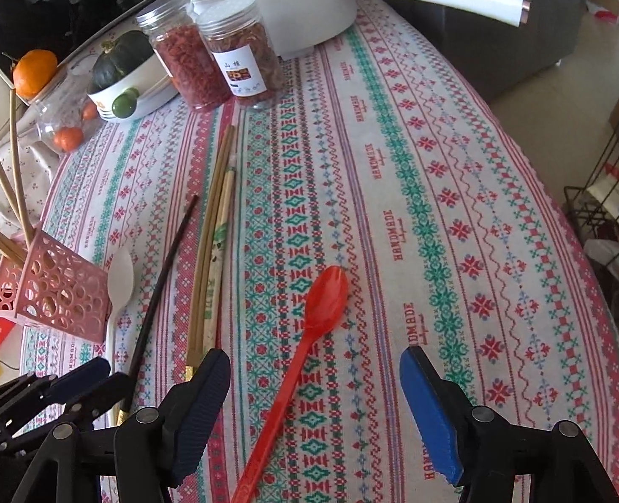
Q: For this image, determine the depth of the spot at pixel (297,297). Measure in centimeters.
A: Close to 21.2 cm.
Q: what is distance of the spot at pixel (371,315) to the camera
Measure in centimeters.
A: Its depth is about 19.5 cm.
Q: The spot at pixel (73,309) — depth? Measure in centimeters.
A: Approximately 20.2 cm.
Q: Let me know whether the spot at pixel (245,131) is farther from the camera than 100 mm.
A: Yes.
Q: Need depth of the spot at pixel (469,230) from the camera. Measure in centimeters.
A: Around 20.4 cm.
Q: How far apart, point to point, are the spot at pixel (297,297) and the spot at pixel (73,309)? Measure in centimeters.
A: It comes to 19.2 cm.
